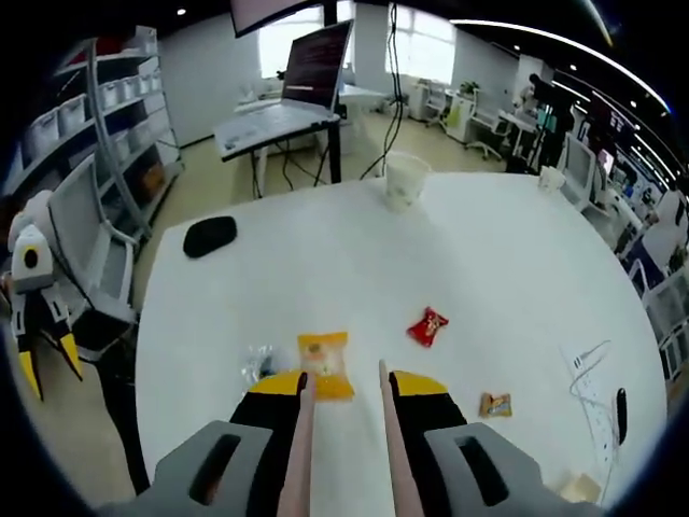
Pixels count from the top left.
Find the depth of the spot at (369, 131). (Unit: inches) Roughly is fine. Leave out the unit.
116

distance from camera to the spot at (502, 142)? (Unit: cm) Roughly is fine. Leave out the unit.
267

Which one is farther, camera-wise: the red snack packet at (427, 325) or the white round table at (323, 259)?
white round table

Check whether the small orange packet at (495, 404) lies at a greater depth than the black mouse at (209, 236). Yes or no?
No

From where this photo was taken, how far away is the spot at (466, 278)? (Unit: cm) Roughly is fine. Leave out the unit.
29

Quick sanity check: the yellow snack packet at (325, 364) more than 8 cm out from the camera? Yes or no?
Yes

